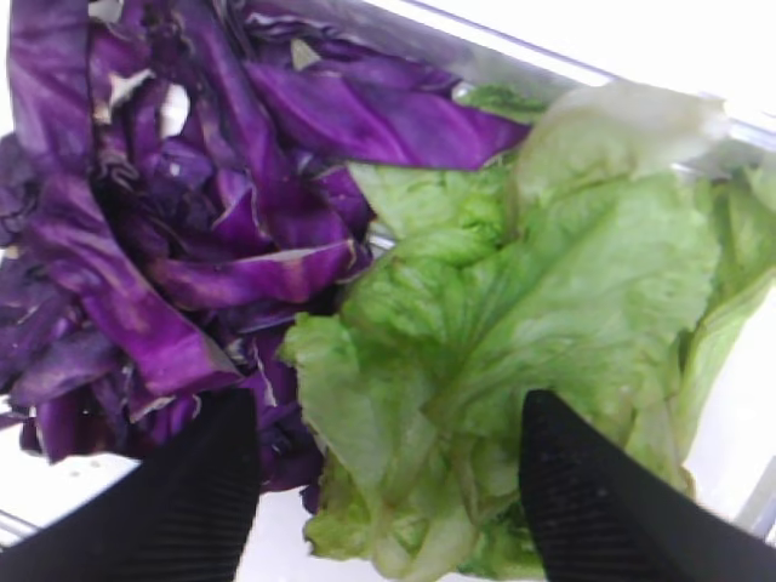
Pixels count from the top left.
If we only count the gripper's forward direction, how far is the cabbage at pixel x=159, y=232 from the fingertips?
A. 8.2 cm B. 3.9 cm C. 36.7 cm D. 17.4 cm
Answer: B. 3.9 cm
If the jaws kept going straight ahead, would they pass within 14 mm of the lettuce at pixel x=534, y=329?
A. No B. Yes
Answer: A. No
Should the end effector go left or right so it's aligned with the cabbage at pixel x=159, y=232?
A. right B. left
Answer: B. left
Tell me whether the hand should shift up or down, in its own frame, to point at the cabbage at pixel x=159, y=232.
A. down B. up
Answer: B. up
